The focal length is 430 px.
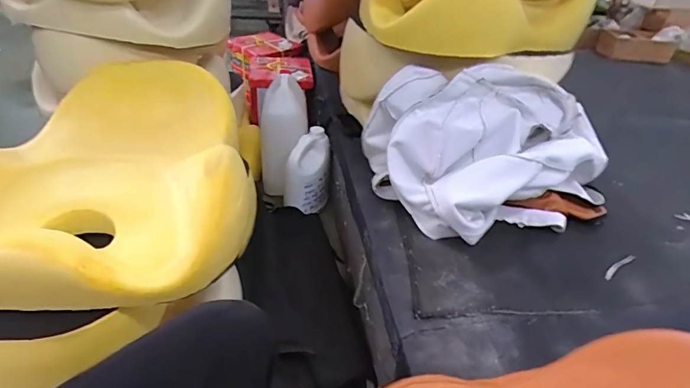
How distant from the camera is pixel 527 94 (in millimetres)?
988

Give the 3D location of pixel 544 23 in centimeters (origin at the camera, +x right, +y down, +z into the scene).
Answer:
(47.8, -40.8, 104.0)

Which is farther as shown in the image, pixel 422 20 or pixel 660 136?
pixel 660 136

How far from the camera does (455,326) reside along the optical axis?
754 millimetres

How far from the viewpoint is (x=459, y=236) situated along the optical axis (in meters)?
0.918

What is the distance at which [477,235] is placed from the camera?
2.898 ft

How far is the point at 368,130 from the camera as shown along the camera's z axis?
3.537ft

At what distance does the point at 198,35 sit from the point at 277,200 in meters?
0.583

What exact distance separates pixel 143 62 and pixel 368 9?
637 mm

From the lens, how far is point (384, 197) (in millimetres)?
1054

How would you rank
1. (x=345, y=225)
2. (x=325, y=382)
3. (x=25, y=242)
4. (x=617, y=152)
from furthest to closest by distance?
(x=617, y=152) → (x=345, y=225) → (x=325, y=382) → (x=25, y=242)

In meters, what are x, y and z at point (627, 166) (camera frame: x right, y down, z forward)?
(0.826, -0.080, 1.267)

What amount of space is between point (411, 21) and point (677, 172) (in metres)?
0.927

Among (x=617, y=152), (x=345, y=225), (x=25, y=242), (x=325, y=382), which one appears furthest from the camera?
(x=617, y=152)

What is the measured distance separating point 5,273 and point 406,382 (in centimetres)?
70.4

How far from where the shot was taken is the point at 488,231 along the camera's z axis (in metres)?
0.910

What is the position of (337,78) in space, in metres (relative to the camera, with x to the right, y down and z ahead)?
(-0.027, -0.391, 1.466)

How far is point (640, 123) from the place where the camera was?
5.005 feet

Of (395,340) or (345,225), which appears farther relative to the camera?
(345,225)

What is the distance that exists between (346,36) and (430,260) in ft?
2.304

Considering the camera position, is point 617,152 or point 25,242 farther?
point 617,152

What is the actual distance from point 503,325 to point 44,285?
79.2cm

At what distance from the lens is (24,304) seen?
0.747 m
